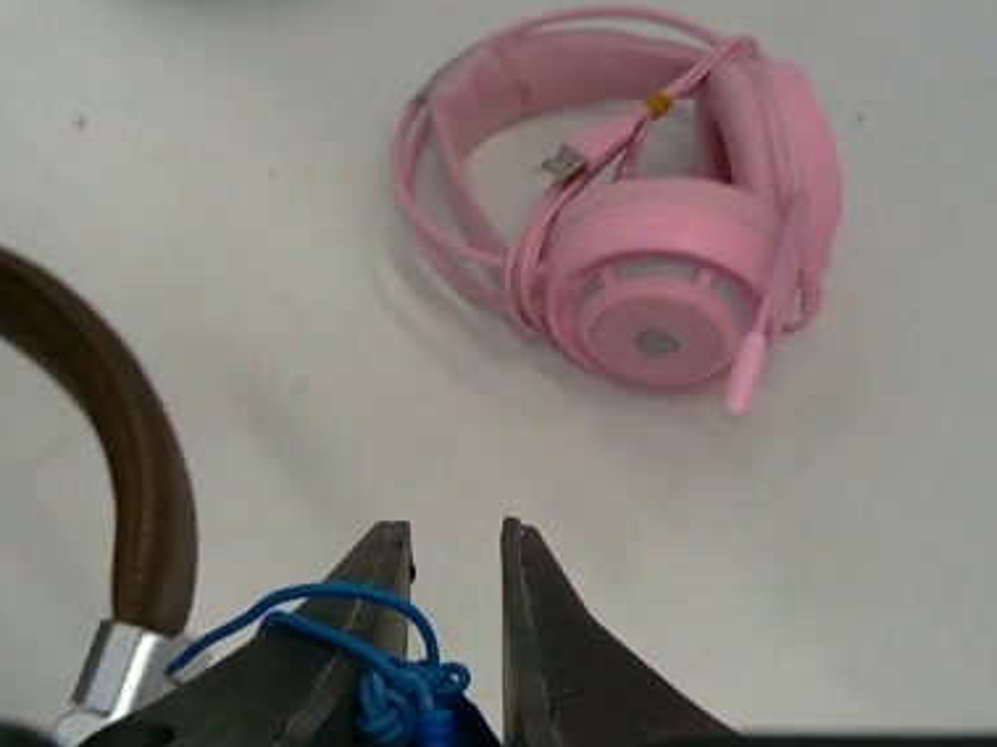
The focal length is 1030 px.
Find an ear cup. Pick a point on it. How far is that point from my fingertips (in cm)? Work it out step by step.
Where the fingertips would meet: at (457, 546), depth ~ 14.9 cm
Ear cup: at (653, 264), depth ~ 39.5 cm
Ahead = object depth - fingertip depth = 39.5 - 14.9 = 24.6 cm
Right of the fingertips ~ 6.5 cm
Down from the fingertips ~ -8.0 cm
Total distance = sqrt(ahead**2 + right**2 + down**2) = sqrt(24.6**2 + 6.5**2 + (-8.0)**2) = 26.7 cm
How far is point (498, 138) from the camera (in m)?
0.533
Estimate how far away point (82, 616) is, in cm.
41.4
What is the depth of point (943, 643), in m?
0.423
